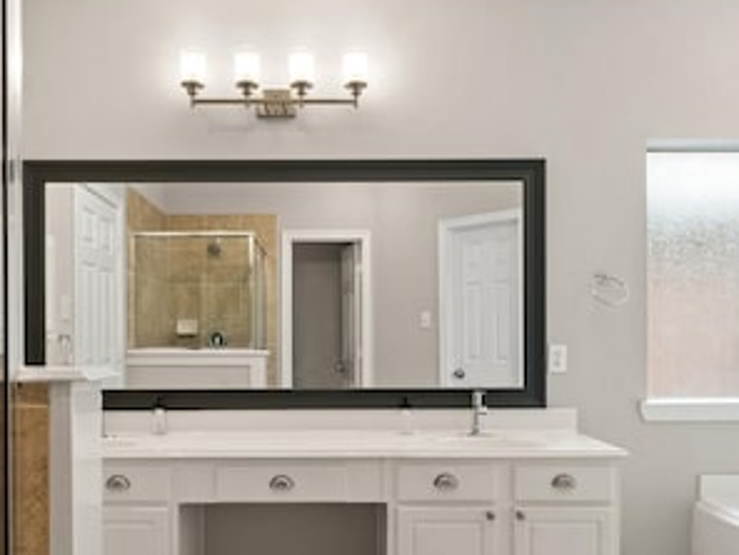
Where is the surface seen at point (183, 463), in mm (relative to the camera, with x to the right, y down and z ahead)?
(-651, 651, 2593)

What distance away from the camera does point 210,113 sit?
318 centimetres

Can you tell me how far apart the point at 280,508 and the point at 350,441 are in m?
0.49

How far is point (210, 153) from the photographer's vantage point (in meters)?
3.18

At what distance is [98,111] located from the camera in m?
3.15

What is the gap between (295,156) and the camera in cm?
320

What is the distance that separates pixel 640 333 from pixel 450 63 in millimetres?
1348

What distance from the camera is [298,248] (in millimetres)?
3134

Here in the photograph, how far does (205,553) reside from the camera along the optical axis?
306 cm

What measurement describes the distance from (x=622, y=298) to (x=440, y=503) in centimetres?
121

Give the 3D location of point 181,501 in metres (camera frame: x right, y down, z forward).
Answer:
(-0.66, 0.78, 2.58)

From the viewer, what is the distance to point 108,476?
2.55 metres

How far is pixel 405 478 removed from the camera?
8.60ft

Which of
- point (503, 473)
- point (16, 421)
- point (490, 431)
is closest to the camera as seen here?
point (16, 421)

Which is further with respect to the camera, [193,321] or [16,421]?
[193,321]

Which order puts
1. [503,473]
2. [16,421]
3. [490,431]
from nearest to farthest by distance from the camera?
[16,421] → [503,473] → [490,431]

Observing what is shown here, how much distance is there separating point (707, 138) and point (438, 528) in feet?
6.41

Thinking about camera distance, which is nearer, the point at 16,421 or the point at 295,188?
the point at 16,421

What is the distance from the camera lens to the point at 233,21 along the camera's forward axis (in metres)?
3.22

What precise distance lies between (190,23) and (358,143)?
838 millimetres

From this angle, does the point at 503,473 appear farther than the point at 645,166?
No

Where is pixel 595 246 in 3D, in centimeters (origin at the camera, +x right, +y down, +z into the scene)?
(91, -12, 322)

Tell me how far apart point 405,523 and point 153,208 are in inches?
63.2
